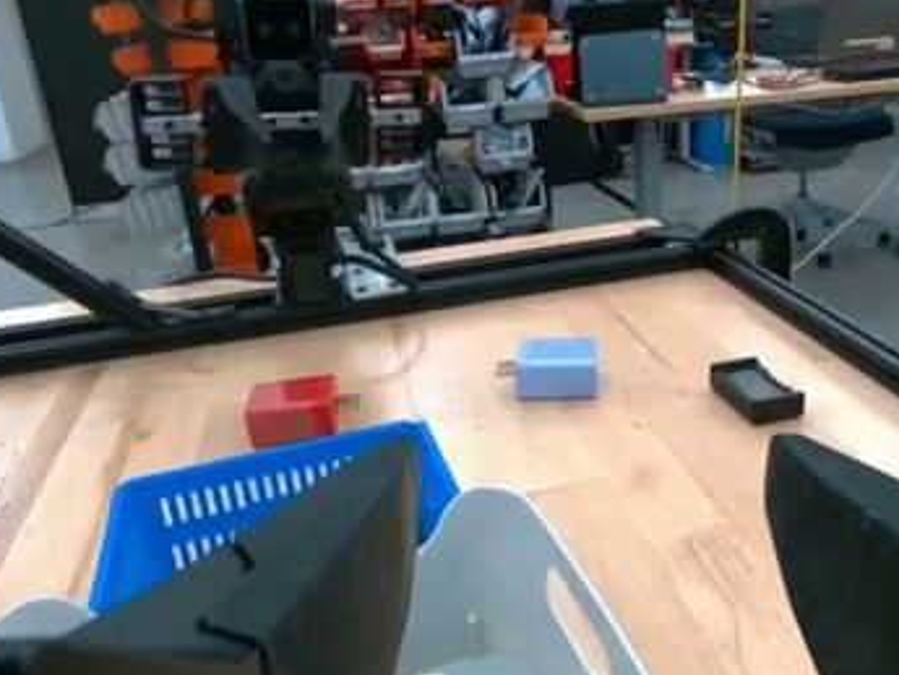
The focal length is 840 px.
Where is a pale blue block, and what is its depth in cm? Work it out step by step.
Pixel: (553, 371)
Edge pixels: (514, 367), (595, 367)
Span in the image = 595 - 514 = 81 px
Real span: about 5.3 cm
Distance = focal length * real span / span in the image = 840 * 5.3 / 81 = 55.0 cm
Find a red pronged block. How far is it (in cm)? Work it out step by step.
Pixel: (293, 402)
Edge pixels: (247, 417), (337, 404)
Span in the image = sqrt((337 - 247)^2 + (417 - 404)^2) = 91 px
Real span: about 5.6 cm
Distance = focal length * real span / span in the image = 840 * 5.6 / 91 = 51.7 cm
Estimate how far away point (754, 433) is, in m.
0.497
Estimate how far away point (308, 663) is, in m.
0.066
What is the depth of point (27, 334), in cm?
70.6
